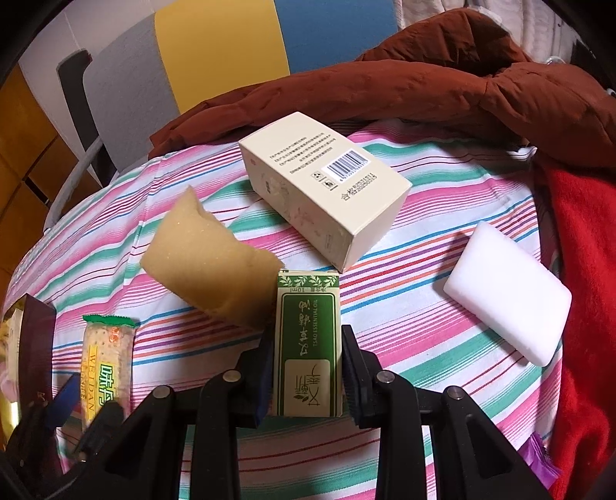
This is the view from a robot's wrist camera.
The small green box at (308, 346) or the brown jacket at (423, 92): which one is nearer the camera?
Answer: The small green box.
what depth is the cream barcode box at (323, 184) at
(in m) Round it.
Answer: ~0.11 m.
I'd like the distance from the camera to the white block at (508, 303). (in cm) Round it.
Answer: ~10 cm.
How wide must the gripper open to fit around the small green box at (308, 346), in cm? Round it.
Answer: ~3 cm.
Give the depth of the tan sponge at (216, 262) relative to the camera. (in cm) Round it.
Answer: ~10 cm.
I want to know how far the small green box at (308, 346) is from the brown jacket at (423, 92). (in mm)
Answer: ~203 mm.
